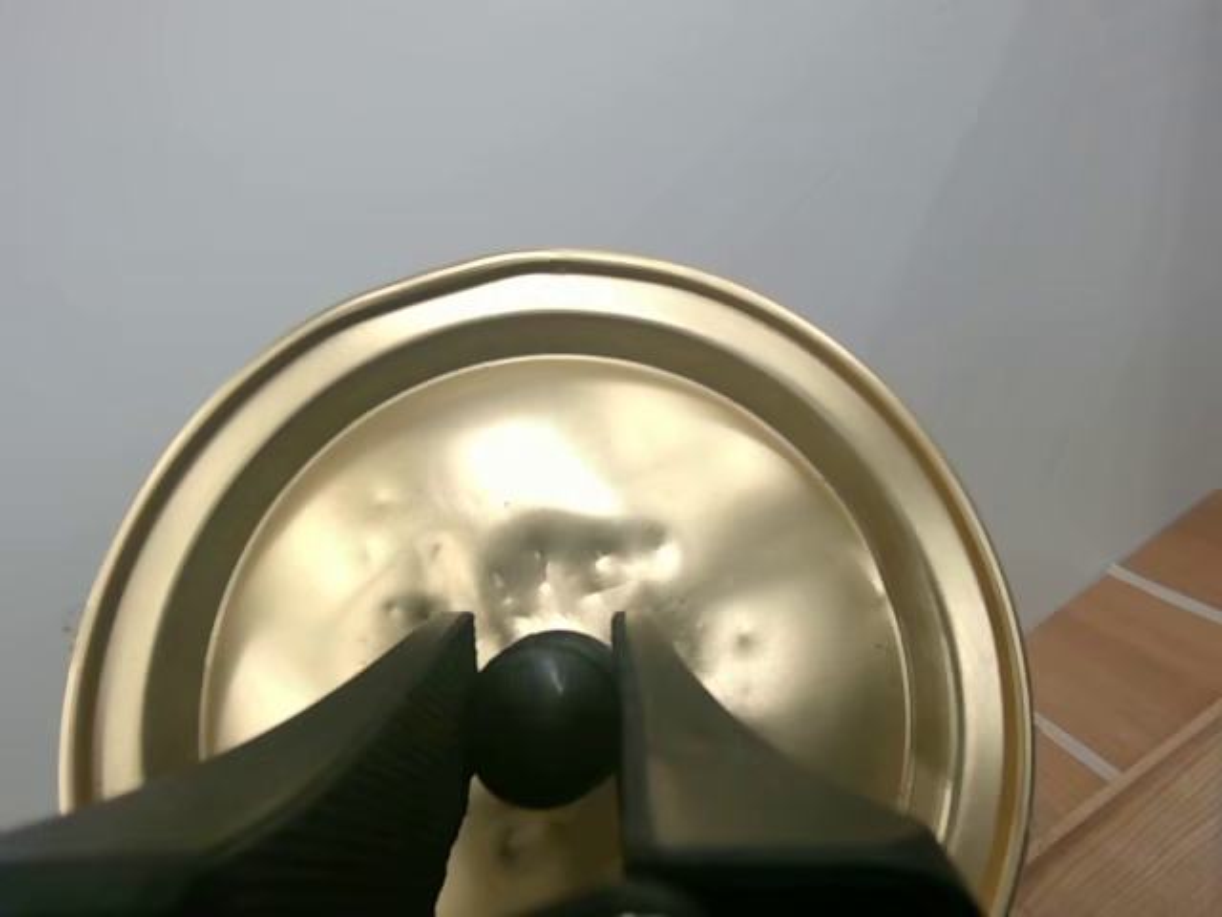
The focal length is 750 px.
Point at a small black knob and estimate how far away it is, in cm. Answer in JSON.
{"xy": [545, 711], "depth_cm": 11.6}
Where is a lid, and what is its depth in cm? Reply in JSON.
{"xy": [545, 440], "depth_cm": 15.3}
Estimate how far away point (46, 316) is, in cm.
33.6
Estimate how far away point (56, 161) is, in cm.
32.1
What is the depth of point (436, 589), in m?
0.146
